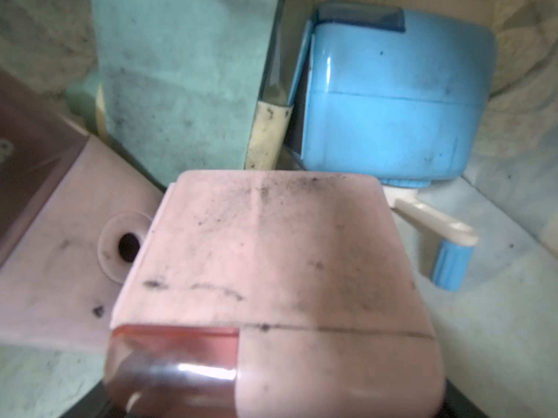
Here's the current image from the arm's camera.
the surface at (x=17, y=401) further from lens than the surface at (x=191, y=322) yes
Is the pink pencil sharpener near (x=272, y=274) set back farther from the camera than the blue sharpener near (x=394, y=104)? no
How far apart are the surface at (x=227, y=213) and the blue sharpener near (x=394, y=104) in real space, point to point? The real-world distance between the surface at (x=227, y=213) and the blue sharpener near (x=394, y=104) is approximately 3.0 inches.
dist the pink pencil sharpener near (x=272, y=274) to the surface at (x=295, y=249)? The actual distance between the pink pencil sharpener near (x=272, y=274) and the surface at (x=295, y=249) is close to 0.4 inches.
